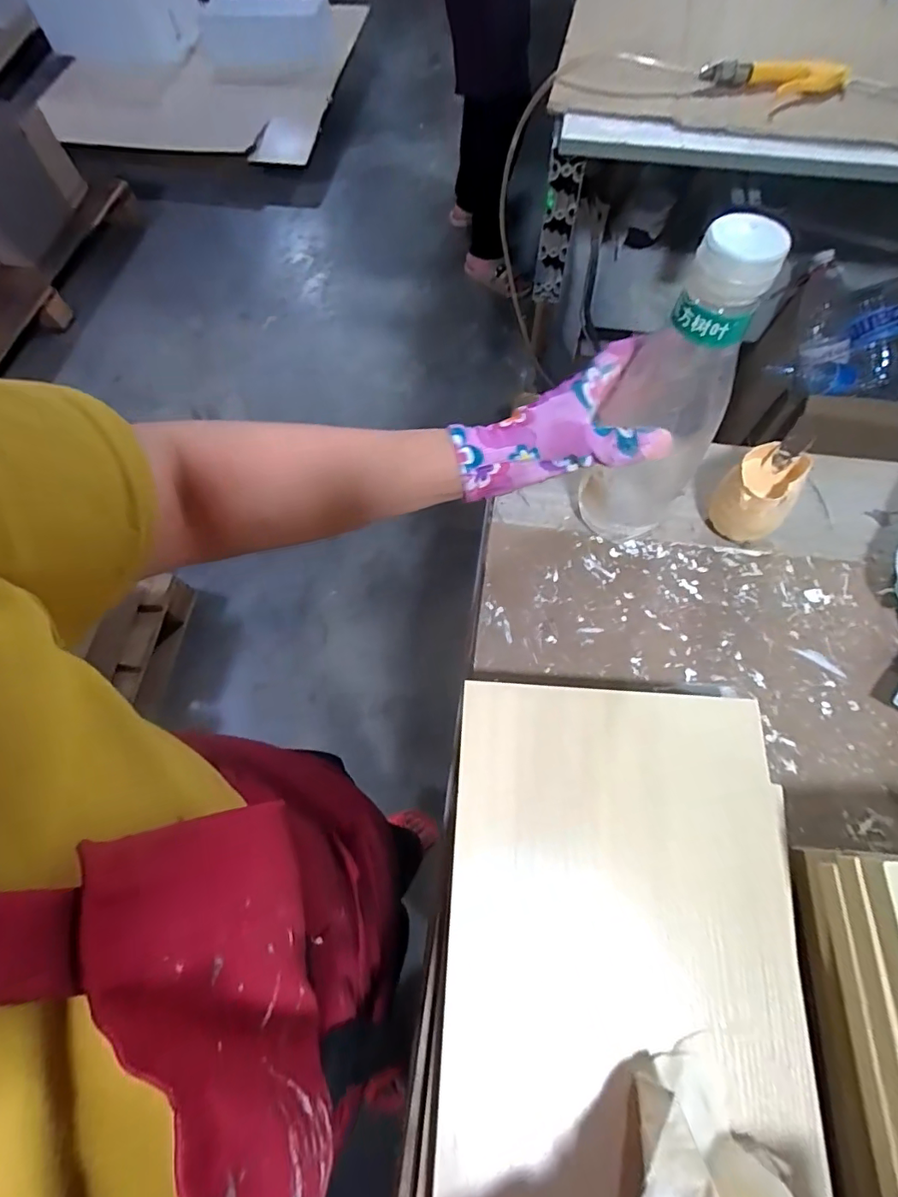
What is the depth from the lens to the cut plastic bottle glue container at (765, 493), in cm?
42.2
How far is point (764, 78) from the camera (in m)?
0.692
